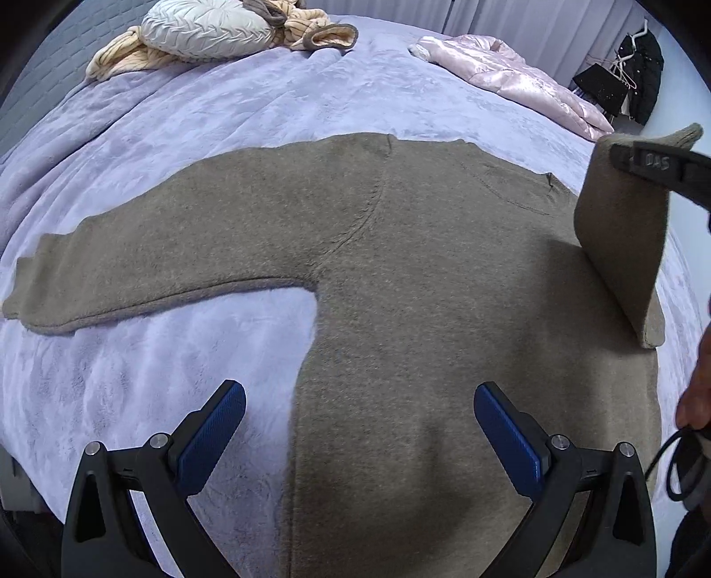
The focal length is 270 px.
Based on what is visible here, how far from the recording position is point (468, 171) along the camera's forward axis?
0.25m

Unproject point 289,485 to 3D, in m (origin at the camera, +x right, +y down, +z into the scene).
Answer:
(-0.035, 0.093, 0.116)

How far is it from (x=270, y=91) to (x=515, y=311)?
0.41 metres

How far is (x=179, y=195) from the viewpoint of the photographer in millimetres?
186

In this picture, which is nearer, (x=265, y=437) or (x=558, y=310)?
(x=265, y=437)

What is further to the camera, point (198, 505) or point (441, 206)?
point (441, 206)

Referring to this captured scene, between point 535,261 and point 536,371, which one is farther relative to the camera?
point 535,261

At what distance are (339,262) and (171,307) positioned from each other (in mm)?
118

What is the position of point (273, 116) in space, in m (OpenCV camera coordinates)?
(-0.094, -0.207, 0.242)

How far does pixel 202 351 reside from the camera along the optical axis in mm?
141

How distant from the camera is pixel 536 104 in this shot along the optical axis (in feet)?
1.36

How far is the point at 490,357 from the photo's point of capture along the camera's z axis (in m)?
0.17

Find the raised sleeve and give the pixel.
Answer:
(622,231)

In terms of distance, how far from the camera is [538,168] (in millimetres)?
291

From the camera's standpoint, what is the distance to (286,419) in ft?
0.43

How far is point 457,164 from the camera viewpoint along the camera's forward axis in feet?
0.83

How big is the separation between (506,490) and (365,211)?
0.718 feet

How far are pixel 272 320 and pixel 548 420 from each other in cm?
19.8

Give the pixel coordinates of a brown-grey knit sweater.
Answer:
(422, 276)
